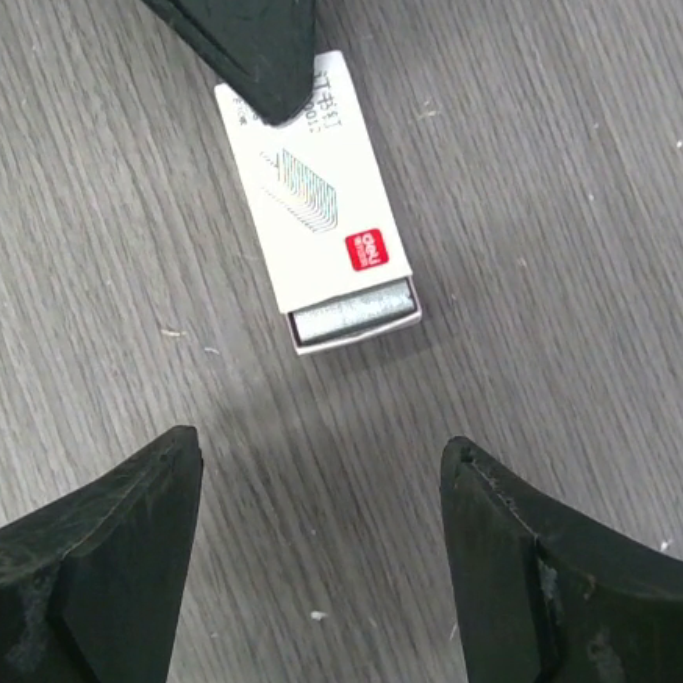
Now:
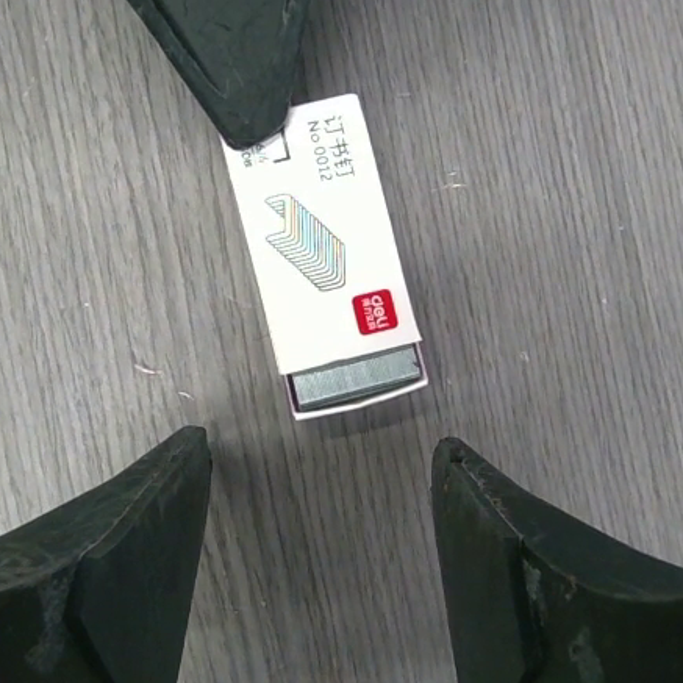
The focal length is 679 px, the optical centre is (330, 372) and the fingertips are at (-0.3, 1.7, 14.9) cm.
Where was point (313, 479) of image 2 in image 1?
[341, 408]
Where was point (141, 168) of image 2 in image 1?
[137, 149]
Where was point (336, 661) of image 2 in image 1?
[390, 576]
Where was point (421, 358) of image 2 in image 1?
[415, 293]
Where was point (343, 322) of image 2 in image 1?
[337, 260]
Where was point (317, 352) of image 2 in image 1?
[315, 290]
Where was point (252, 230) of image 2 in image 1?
[249, 182]
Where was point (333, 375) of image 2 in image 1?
[331, 311]
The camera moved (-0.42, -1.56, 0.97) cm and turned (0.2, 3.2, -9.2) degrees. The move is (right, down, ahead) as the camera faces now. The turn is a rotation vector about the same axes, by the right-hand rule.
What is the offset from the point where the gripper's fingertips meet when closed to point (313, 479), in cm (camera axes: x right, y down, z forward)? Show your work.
In image 1: (341, 408)
Lens distortion: small
With the camera's turn undone = (341, 408) rotated by (-0.2, -3.2, 9.2) degrees = (297, 409)
Shift in y = 409 − 479 = -70 px
Pixels from centre = 409 − 372 = 37 px
Depth = (focal length × move down − pixels from centre × move ahead) / shift = (679 × (-1.56) − 37 × 0.97) / (-70) = (-1059.24 − 35.89) / (-70) = -1095.13 / (-70) = 15.6 cm
Right of the camera = (x − centre x) × depth / focal length = (313 − 330) × 15.6 / 679 = -0.4 cm
Down from the camera = (y − centre y) × depth / focal length = (479 − 372) × 15.6 / 679 = 2.5 cm
Offset = (right, down, depth) − fingertips = (-0.4, 2.5, 15.6) − (-0.3, 1.7, 14.9) = (-0.1, 0.8, 0.7) cm
Is that point where the fingertips would close? maybe
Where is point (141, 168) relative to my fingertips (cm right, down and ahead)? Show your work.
In image 1: (137, 149)
Lens distortion: small
With the camera's turn undone = (137, 149) rotated by (-0.2, -3.2, 9.2) degrees = (135, 117)
Shift in y = 117 − 168 = -51 px
Pixels from centre = 117 − 372 = -255 px
Depth = (focal length × move down − pixels from centre × move ahead) / shift = (679 × (-1.56) − (-255) × 0.97) / (-51) = (-1059.24 − (-247.35)) / (-51) = -811.89 / (-51) = 15.9 cm
Right of the camera = (x − centre x) × depth / focal length = (141 − 330) × 15.9 / 679 = -4.4 cm
Down from the camera = (y − centre y) × depth / focal length = (168 − 372) × 15.9 / 679 = -4.8 cm
Offset = (right, down, depth) − fingertips = (-4.4, -4.8, 15.9) − (-0.3, 1.7, 14.9) = (-4.1, -6.5, 1.0) cm
Is that point where the fingertips would close? no
